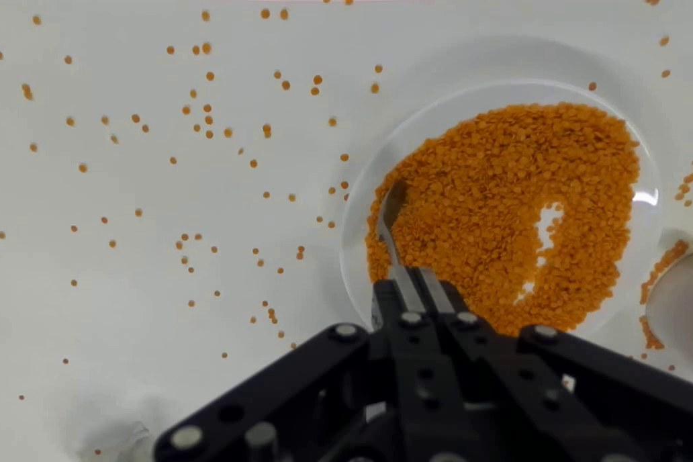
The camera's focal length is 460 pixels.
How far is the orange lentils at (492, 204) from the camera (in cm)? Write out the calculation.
Real span ≈ 15.3 cm
Endpoints: (387, 174), (627, 243)
Span in the image = √((627 - 387)² + (243 - 174)²) = 250 px
Depth = focal length × real span / span in the image = 460 × 15.3 / 250 = 28.2 cm
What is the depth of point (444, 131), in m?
0.26
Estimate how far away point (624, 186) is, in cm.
26.2
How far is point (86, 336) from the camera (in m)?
0.33
